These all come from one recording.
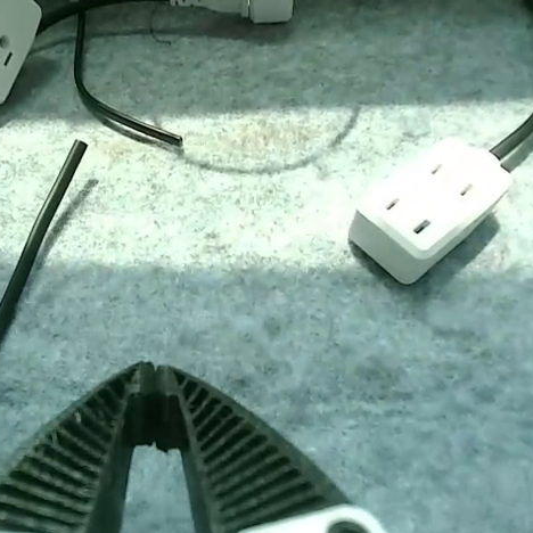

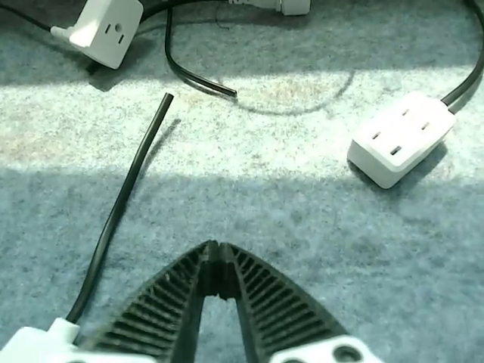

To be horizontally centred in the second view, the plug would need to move left.
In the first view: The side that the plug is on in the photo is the right.
